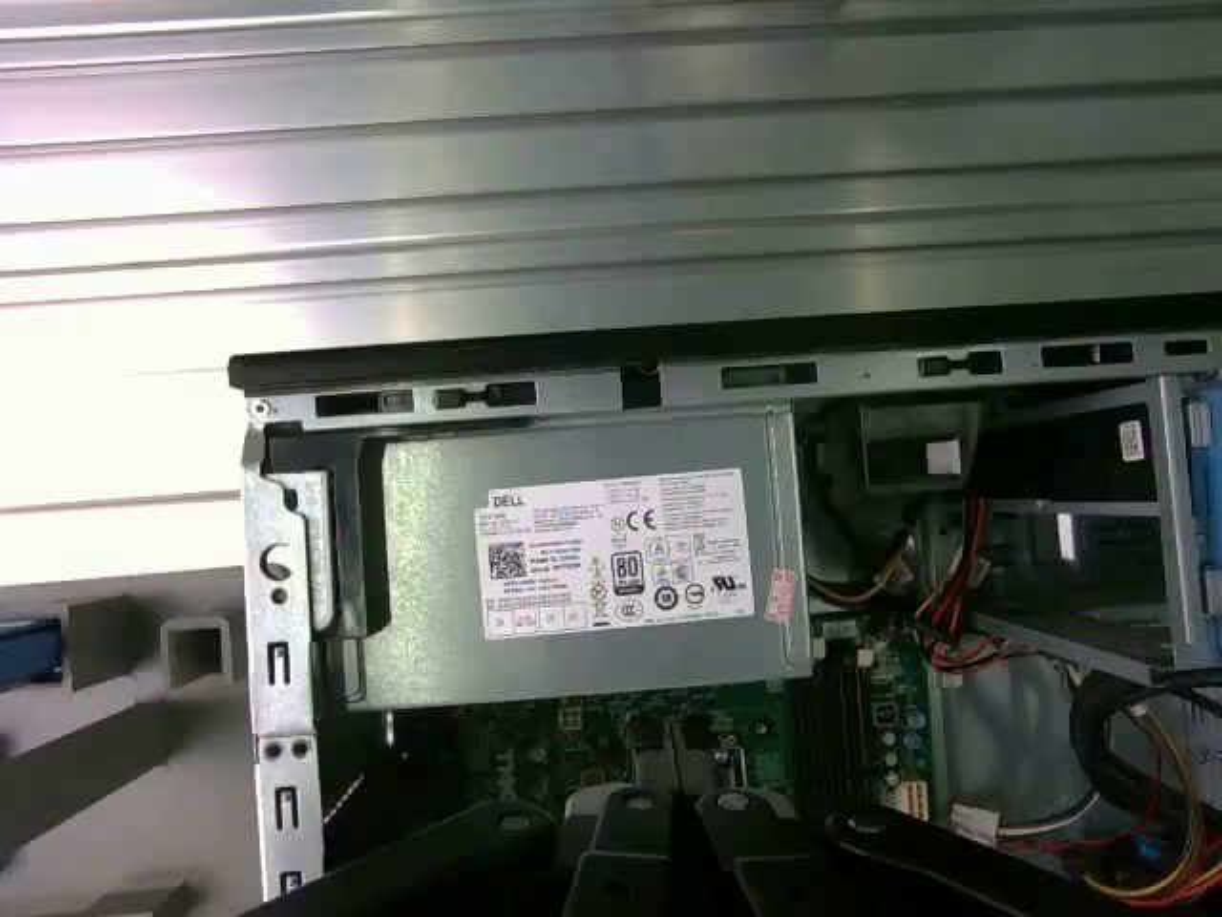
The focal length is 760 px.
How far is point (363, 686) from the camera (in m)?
0.212
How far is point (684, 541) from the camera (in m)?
0.216
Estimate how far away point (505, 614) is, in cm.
21.5
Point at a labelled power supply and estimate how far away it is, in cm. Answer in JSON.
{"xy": [573, 554], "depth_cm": 21.6}
